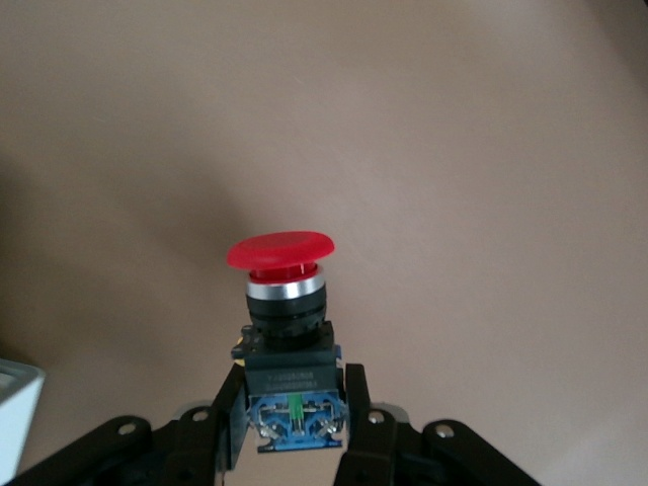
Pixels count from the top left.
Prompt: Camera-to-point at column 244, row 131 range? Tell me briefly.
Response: About 0.327 m.

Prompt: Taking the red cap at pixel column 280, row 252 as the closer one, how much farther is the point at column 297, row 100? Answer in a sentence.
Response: It's 0.192 m deeper.

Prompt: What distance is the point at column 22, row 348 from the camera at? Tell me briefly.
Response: 0.336 m or so.

